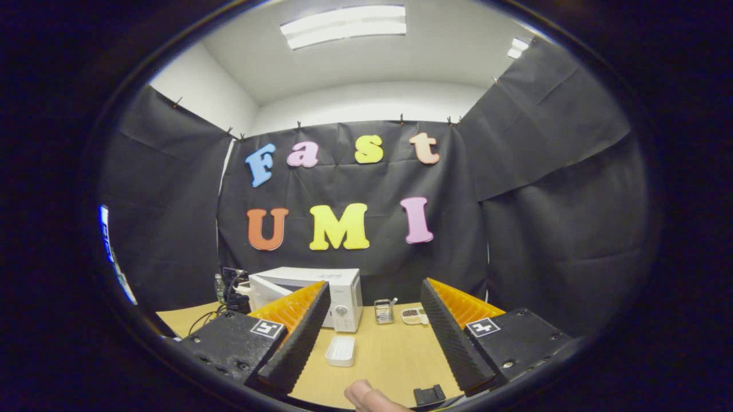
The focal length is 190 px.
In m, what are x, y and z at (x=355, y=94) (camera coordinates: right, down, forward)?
(-0.146, -1.383, 1.564)

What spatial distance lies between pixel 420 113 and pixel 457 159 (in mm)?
703

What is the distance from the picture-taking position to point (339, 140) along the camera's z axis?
47.82 inches

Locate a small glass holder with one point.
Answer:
(382, 310)

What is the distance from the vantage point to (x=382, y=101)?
1.489 metres

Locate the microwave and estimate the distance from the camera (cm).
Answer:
(338, 289), 55.1 cm

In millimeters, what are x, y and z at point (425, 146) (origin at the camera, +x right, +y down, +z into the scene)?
(384, -497, 1162)

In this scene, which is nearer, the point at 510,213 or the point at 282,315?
the point at 282,315

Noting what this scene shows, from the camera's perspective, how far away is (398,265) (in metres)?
1.004

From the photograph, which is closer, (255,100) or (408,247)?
(408,247)

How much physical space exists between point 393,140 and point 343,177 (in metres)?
0.468

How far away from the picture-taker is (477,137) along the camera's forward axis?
3.078ft

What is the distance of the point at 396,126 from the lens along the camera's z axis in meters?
1.245

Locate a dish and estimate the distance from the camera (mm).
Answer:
[412, 315], 679 mm

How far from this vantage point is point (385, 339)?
19.18 inches

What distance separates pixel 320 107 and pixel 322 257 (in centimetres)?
161.6

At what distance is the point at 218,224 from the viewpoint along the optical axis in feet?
3.311

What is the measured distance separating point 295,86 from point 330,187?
1.843m

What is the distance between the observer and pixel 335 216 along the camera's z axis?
1102 millimetres
